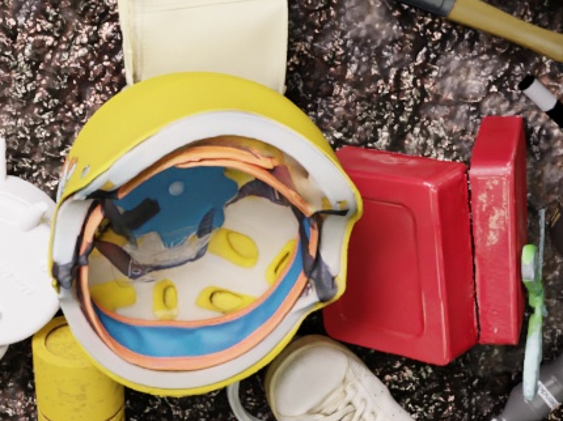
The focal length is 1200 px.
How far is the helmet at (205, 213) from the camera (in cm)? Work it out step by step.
Opposite edges: (203, 72), (203, 393)
Physical size parallel to the image plane ~ 22.7 cm
Size in pixels = 393 - 72 = 321 px
Depth = focal length * physical size / size in pixels = 1200 * 22.7 / 321 = 84.9 cm
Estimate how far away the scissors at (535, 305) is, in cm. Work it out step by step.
Opposite edges: (537, 211), (539, 388)
Physical size parallel to the image plane ~ 14.2 cm
Size in pixels = sqrt((539 - 537)**2 + (388 - 211)**2) = 177 px
Depth = focal length * physical size / size in pixels = 1200 * 14.2 / 177 = 96.3 cm
